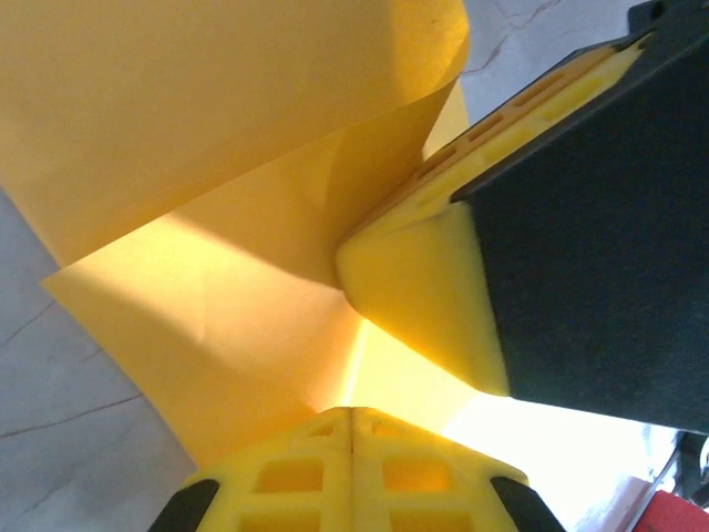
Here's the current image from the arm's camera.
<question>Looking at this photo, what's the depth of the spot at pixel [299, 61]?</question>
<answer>Roughly 8.4 centimeters.</answer>
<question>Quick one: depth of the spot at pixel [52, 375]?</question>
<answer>Roughly 6.9 centimeters.</answer>
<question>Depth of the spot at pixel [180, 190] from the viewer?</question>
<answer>Roughly 7.5 centimeters.</answer>
